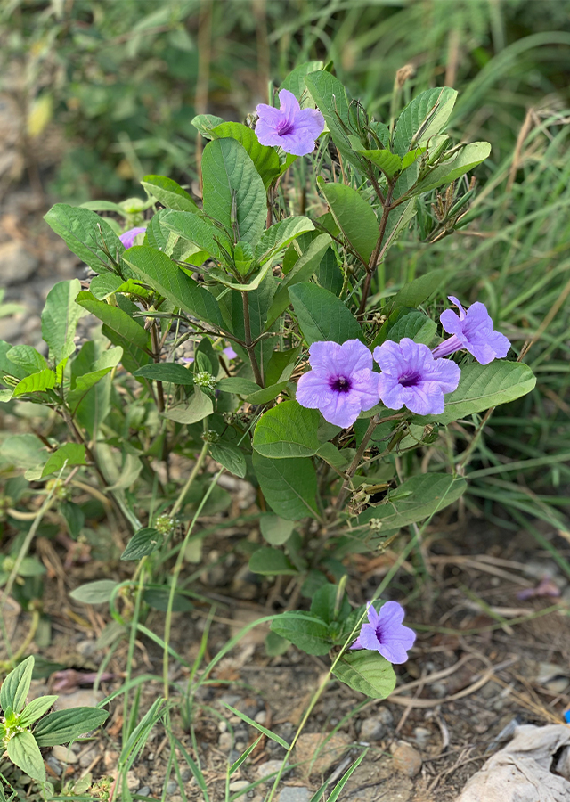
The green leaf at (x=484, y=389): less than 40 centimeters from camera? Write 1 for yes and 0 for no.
0

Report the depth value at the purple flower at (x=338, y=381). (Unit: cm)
61.0 centimeters

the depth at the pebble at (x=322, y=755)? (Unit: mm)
738 millimeters

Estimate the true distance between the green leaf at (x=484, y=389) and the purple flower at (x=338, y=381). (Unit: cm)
8.9 centimeters

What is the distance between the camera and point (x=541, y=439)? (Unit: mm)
975 millimeters

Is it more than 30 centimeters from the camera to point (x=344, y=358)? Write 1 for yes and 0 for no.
1

